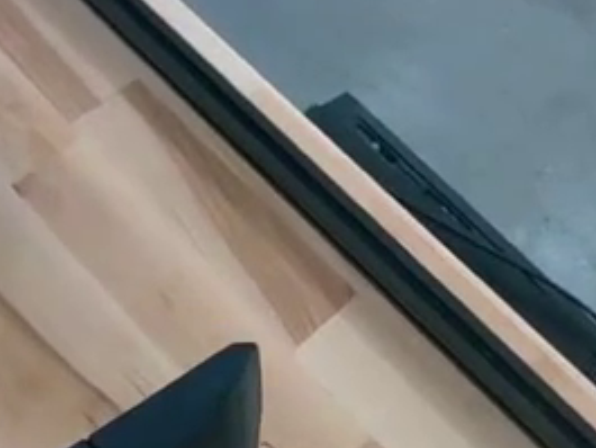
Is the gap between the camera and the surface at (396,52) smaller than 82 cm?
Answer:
Nope.
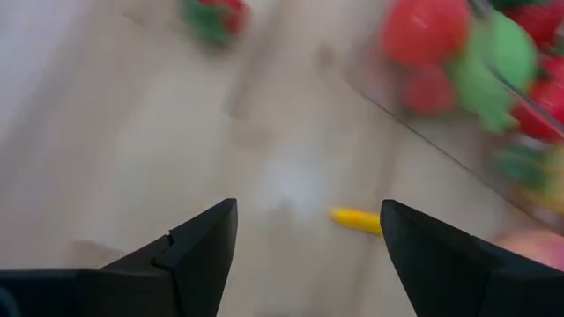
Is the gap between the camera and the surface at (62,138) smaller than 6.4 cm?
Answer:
Nope.
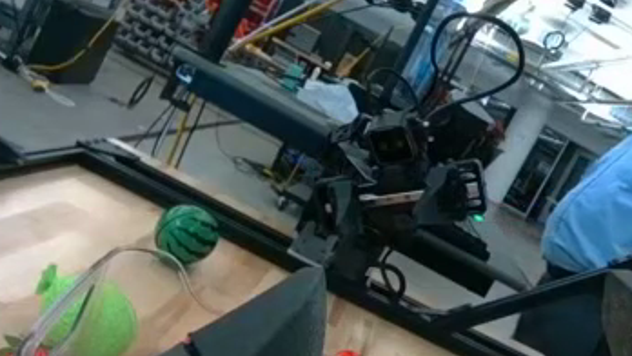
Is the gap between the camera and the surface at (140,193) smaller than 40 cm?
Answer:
Nope.
